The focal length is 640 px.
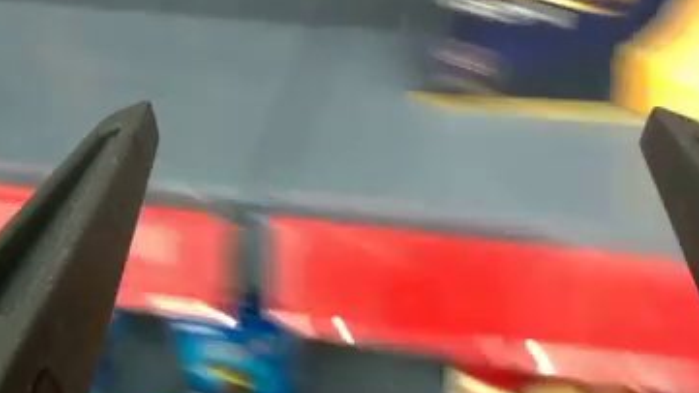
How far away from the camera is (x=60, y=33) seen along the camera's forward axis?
0.316m

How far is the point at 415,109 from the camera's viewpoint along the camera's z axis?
0.275 meters

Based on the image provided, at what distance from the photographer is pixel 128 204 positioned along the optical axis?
0.110 metres

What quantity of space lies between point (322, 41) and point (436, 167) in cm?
10.5

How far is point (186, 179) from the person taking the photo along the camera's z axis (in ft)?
0.807

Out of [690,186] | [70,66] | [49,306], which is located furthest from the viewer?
[70,66]

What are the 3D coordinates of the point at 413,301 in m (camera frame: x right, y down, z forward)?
(0.024, 0.039, 0.241)

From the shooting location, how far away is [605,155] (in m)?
0.253

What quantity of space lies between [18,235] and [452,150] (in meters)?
0.191

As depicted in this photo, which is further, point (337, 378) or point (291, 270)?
point (337, 378)

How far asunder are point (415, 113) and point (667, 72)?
10.3cm

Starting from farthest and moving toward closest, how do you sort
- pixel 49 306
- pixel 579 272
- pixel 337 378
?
pixel 337 378 → pixel 579 272 → pixel 49 306

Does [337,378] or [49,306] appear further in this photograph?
[337,378]

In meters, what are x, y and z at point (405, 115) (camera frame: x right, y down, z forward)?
(0.024, -0.035, 0.272)

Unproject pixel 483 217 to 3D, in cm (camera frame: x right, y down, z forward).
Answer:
(4.8, 0.7, 22.9)

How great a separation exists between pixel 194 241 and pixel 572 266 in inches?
5.61

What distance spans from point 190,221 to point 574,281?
0.144 meters

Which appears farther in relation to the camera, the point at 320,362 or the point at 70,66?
the point at 320,362

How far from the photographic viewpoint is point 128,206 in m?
0.110

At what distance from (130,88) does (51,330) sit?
0.223 m

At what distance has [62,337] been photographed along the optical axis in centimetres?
8.5

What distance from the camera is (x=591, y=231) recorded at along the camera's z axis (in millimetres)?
225

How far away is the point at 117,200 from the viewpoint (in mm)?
105
